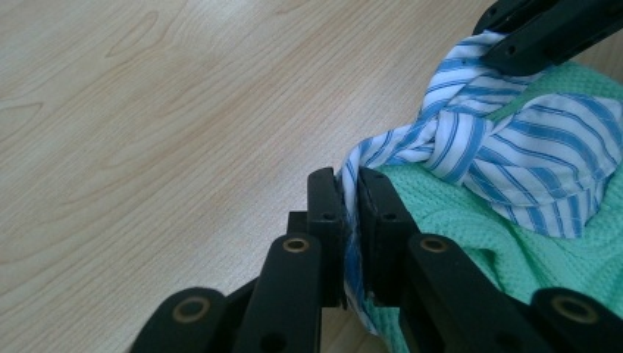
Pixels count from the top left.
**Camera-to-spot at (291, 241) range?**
Maybe 7.3 cm.

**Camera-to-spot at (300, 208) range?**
Maybe 13.8 cm.

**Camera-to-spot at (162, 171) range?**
Maybe 14.2 cm.

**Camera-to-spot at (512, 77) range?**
Maybe 11.3 cm.

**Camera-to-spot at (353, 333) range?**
Maybe 12.2 cm.

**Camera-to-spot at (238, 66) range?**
Maybe 16.2 cm.

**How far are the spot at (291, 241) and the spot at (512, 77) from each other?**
They're about 9.9 cm apart.

